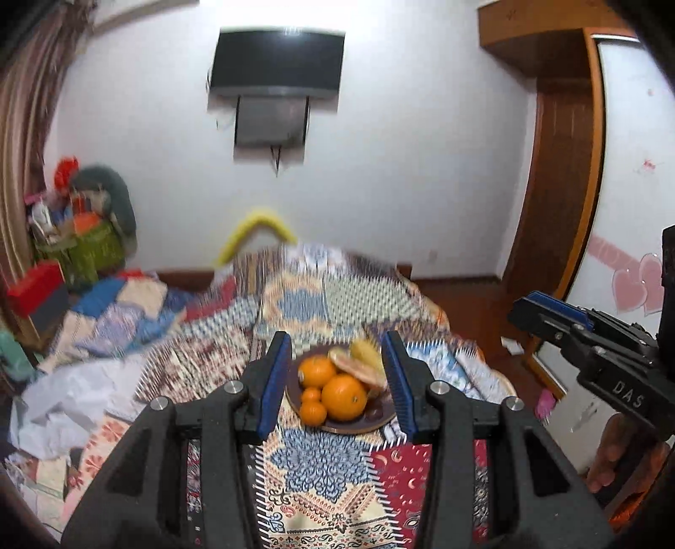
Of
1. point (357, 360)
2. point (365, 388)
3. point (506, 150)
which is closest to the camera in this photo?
point (365, 388)

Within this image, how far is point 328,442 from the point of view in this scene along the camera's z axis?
0.987ft

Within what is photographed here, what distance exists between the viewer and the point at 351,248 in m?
1.738

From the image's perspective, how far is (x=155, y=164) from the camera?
1165 mm

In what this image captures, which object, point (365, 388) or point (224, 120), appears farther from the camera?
point (224, 120)

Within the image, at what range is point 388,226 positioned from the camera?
5.650 feet

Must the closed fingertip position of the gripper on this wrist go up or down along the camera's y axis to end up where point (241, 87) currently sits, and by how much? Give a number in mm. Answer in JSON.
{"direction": "up", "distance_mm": 1029}

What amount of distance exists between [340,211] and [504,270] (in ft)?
5.471

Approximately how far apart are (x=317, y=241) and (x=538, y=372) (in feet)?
5.265

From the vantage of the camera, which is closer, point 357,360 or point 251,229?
point 357,360

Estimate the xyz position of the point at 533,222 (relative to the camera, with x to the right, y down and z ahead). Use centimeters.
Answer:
(164.0, -42.0, 171.1)

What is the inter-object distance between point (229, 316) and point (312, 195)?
1108mm

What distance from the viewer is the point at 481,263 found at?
2.114 metres

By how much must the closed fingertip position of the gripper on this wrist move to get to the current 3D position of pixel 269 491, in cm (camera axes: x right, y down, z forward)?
(-8.0, 21.9, 8.3)

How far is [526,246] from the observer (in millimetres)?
1811

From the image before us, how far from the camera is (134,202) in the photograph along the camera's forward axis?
1212mm

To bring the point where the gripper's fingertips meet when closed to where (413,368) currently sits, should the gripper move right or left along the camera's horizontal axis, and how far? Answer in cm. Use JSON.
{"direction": "right", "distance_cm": 2.8}

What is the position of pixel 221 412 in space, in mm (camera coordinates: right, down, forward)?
(-34, 41, 62)

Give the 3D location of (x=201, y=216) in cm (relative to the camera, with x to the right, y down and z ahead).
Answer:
(-82.7, -34.0, 139.1)

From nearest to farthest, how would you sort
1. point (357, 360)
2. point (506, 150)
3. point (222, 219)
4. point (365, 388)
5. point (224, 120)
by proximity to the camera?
point (365, 388), point (357, 360), point (224, 120), point (222, 219), point (506, 150)

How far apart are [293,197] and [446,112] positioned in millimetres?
1191

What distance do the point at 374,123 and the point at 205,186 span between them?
1.079 meters

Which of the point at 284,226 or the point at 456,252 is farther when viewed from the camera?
the point at 456,252

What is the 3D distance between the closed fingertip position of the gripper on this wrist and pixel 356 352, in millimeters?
306

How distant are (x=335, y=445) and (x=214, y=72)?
5.354 feet

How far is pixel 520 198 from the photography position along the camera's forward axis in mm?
1814

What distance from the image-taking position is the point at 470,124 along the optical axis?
58.37 inches
